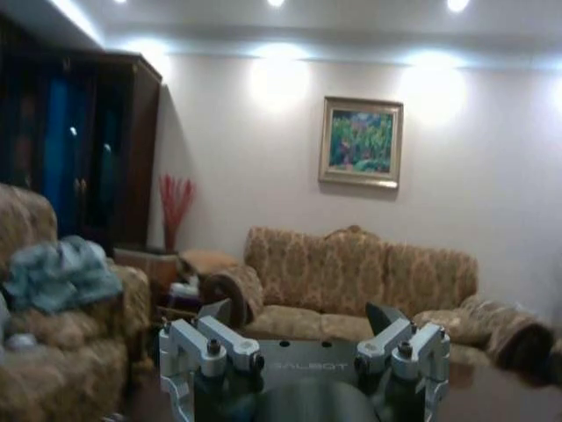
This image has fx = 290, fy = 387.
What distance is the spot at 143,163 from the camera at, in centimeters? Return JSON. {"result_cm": 295.1}
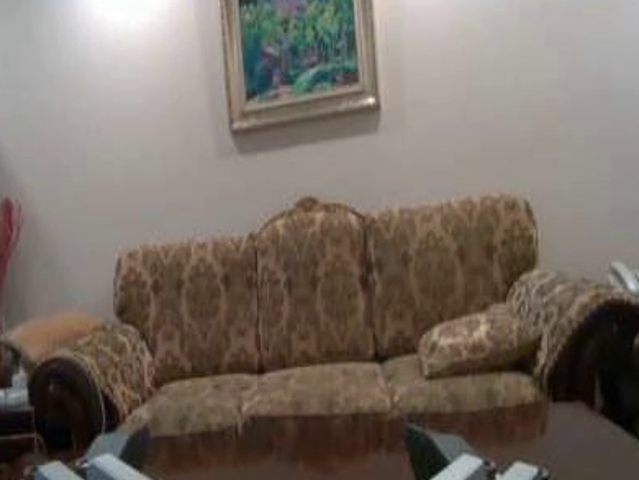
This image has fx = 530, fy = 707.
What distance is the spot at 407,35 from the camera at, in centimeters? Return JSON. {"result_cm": 290.9}
